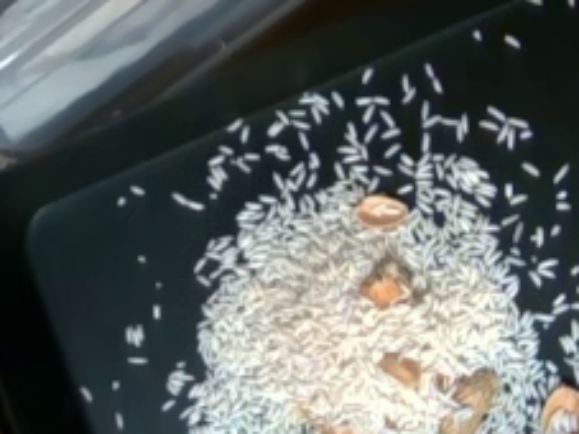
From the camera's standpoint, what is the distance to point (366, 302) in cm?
30.0

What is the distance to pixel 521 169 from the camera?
0.971ft

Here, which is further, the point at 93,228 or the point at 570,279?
the point at 93,228

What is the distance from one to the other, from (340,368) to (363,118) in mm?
90

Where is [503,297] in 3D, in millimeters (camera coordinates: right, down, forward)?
(72, 28, 294)

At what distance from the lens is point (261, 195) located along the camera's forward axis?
12.11 inches

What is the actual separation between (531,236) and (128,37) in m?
0.15

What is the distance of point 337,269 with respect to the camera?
0.30 metres

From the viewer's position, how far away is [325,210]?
30.4cm

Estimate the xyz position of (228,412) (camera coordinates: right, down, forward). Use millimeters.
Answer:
(-23, 73, 305)

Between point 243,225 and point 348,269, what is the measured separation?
1.62 inches

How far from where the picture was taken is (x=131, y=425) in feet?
1.02

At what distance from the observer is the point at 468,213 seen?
11.70 inches

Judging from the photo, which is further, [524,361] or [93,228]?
[93,228]

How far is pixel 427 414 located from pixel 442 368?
1.7cm

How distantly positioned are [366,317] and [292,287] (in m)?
0.03

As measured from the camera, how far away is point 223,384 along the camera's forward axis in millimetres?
306

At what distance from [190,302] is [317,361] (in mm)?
52

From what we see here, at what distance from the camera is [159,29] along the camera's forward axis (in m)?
0.29

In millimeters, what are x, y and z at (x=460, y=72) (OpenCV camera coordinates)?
(58, -50, 300)
